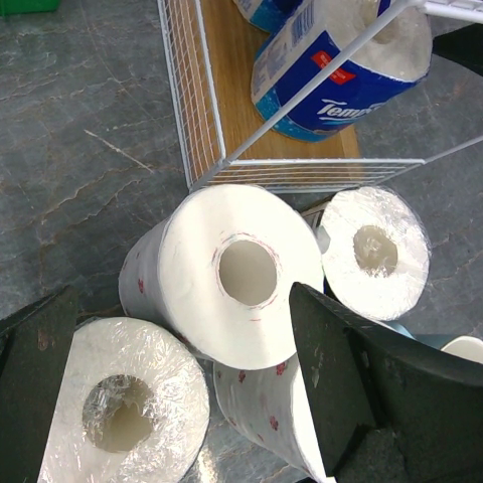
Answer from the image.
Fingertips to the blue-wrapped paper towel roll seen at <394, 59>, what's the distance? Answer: That's about 26.2 cm.
